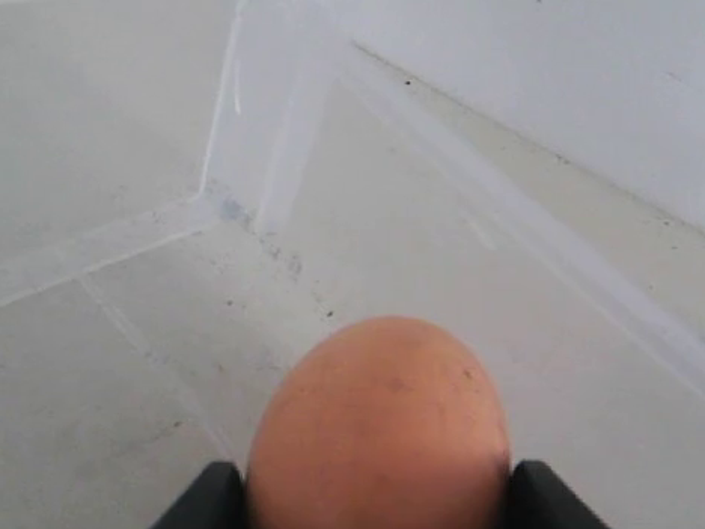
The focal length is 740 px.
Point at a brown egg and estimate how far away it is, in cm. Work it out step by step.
Position in the image: (380, 458)
Edge pixels: (247, 491), (503, 491)
Apparent size = 503 - 247 = 256 px
Physical size ≈ 3.8 cm
Distance = focal length * physical size / apparent size = 740 * 3.8 / 256 = 11.0 cm
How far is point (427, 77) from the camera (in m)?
0.288
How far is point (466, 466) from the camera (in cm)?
10.5
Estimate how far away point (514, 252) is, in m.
0.237
